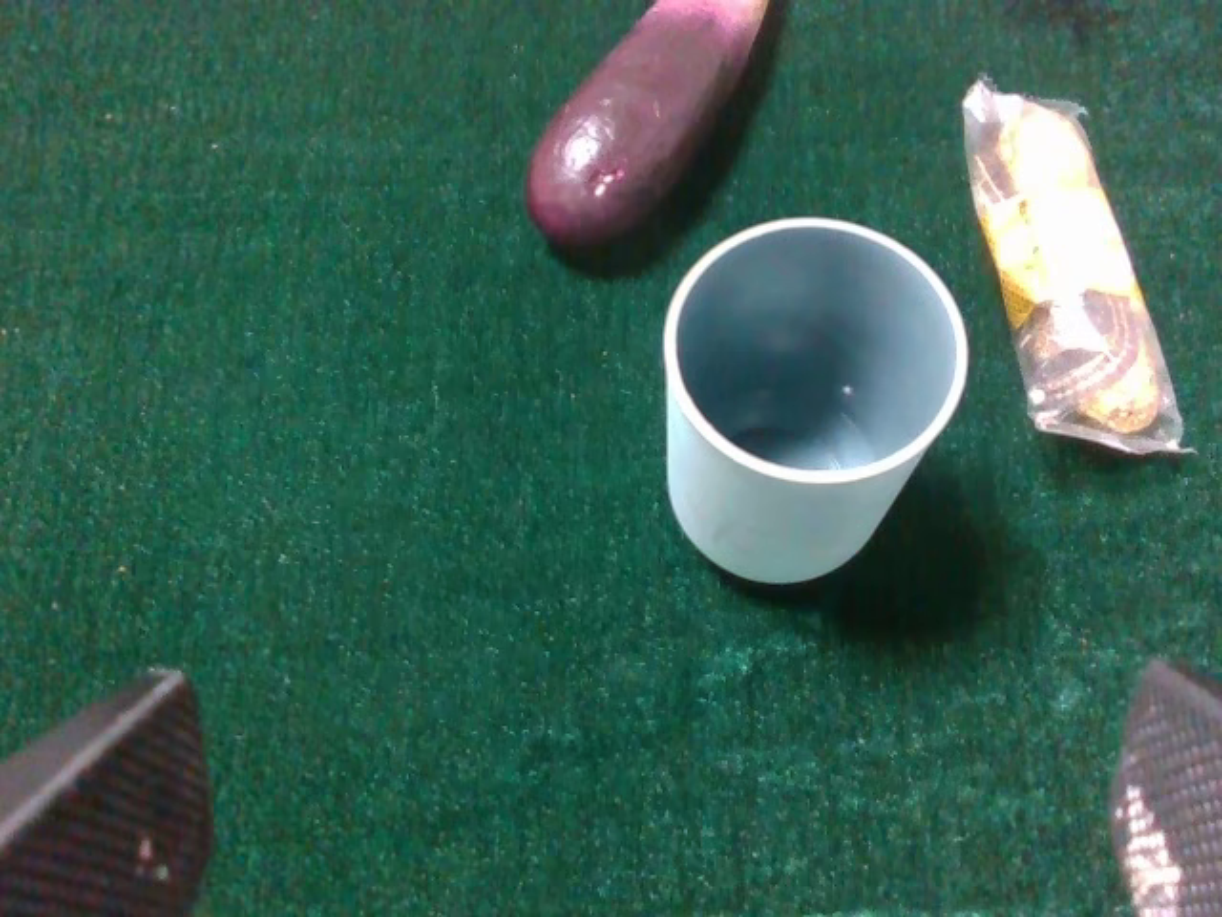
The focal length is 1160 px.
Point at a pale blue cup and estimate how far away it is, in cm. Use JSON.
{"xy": [810, 390], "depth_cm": 36.5}
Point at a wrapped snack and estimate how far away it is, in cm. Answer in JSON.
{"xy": [1064, 268], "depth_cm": 36.9}
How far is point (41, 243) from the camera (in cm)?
42.1
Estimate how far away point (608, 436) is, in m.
0.386
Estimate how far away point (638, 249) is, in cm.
41.5
